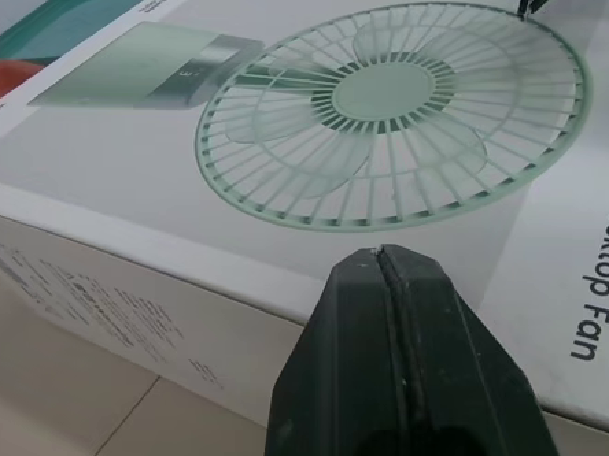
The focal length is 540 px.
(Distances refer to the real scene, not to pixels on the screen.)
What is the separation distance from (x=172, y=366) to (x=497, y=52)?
14.8 centimetres

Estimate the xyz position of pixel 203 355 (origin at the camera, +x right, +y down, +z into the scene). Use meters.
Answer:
(-0.029, 0.037, 0.162)

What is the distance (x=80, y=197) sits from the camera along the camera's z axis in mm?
159

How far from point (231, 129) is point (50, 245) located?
61mm

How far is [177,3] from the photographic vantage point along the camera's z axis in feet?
0.82

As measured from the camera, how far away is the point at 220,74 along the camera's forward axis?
189 millimetres

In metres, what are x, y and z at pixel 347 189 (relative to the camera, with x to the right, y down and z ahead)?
(0.011, -0.009, 0.132)

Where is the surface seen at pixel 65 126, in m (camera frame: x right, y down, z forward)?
(-0.081, -0.034, 0.192)

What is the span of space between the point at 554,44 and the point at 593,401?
11.0cm

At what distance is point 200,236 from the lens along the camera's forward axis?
0.441ft

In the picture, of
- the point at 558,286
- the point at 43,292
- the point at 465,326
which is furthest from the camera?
the point at 43,292

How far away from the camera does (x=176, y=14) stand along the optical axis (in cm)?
24.1

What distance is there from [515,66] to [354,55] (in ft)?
0.17

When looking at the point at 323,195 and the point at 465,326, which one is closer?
the point at 465,326

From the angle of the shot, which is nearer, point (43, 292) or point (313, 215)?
point (313, 215)

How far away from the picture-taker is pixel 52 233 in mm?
151

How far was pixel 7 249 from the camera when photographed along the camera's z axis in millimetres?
189

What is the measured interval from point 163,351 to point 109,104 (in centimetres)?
8.7

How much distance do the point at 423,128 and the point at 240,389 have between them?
96mm

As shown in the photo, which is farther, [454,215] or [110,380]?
[110,380]

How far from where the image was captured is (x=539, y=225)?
0.363 ft

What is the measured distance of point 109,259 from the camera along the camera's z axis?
0.467 ft

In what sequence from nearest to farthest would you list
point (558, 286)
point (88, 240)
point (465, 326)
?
point (465, 326)
point (558, 286)
point (88, 240)
